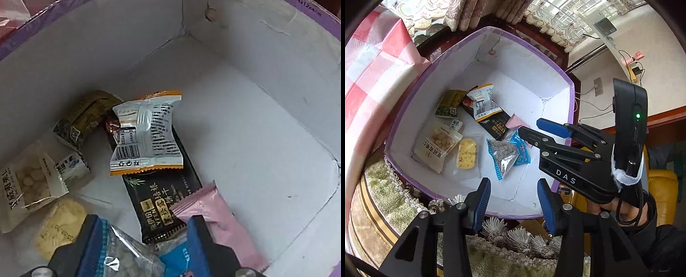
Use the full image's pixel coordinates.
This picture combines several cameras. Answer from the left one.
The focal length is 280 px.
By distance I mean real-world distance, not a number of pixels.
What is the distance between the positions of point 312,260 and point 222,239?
69mm

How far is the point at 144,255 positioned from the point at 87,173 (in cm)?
9.4

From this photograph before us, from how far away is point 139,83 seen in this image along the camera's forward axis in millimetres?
284

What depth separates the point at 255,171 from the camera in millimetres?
237

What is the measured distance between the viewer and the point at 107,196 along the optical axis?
0.759ft

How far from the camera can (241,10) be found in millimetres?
226

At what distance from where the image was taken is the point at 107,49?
255 mm

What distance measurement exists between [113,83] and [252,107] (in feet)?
0.47

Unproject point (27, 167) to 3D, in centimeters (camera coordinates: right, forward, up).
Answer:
(-13.5, 24.0, -2.6)

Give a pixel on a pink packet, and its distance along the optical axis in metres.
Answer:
(220,226), 0.196 metres

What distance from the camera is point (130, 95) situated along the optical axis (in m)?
0.28

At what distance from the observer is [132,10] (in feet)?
0.78

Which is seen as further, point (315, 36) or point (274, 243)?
point (274, 243)

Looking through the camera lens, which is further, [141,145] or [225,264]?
[141,145]

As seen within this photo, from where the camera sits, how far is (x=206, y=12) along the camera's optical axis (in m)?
0.26

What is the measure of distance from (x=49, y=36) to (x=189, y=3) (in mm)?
145

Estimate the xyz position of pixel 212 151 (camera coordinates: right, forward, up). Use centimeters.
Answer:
(3.7, 24.7, -1.1)

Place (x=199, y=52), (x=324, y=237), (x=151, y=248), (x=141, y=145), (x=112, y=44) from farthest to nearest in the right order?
1. (x=199, y=52)
2. (x=112, y=44)
3. (x=141, y=145)
4. (x=151, y=248)
5. (x=324, y=237)
